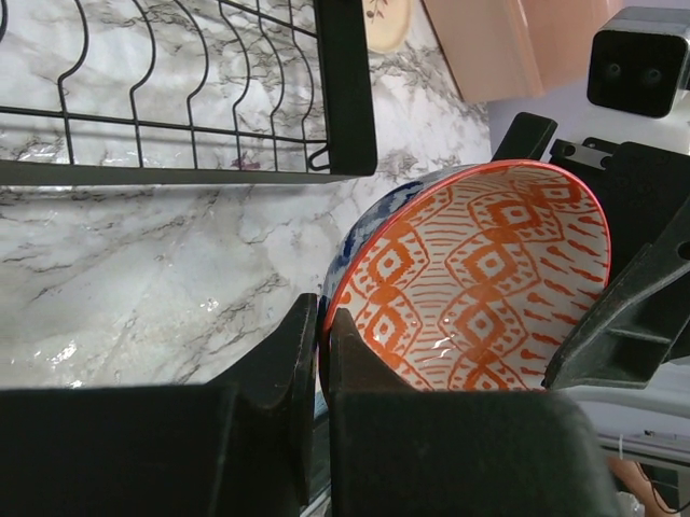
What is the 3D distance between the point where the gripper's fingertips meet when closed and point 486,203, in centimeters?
7.4

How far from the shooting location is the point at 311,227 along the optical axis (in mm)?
386

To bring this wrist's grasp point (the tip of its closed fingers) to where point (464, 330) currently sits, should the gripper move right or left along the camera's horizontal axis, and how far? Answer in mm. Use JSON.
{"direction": "right", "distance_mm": 59}

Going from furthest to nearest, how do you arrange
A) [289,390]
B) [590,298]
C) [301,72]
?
[301,72]
[590,298]
[289,390]

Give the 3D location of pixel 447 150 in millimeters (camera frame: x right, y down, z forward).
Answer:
(149, -169, 627)

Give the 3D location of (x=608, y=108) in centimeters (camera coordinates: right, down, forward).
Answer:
(13.8, -8.2, 22.1)

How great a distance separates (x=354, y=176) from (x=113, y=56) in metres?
0.18

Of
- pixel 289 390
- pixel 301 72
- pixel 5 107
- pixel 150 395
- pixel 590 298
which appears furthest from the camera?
pixel 301 72

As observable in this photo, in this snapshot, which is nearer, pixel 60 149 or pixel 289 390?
pixel 289 390

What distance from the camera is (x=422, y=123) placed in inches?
22.21

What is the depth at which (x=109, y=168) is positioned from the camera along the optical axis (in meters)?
0.18

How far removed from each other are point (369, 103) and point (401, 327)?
22.5cm

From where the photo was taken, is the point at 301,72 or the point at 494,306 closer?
the point at 494,306

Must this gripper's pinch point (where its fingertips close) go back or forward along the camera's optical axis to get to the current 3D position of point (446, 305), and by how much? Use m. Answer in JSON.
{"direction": "forward", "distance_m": 0.039}

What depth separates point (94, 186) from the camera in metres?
0.24

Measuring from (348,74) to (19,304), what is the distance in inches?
11.09

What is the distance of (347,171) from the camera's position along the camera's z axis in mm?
367

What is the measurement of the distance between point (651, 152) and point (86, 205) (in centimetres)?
29.4

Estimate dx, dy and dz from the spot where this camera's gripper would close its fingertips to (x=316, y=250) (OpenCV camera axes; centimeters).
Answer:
(-2.3, -3.1, 24.2)

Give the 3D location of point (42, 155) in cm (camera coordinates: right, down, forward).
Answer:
(-16.1, -5.7, 22.0)

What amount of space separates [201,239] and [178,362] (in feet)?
0.28

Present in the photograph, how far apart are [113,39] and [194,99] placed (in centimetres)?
5.7

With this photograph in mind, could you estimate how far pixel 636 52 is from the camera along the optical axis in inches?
7.72

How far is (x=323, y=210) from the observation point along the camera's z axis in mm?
400

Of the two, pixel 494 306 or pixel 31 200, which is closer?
pixel 494 306

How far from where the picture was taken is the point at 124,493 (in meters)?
0.03

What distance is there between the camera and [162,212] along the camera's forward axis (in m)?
0.27
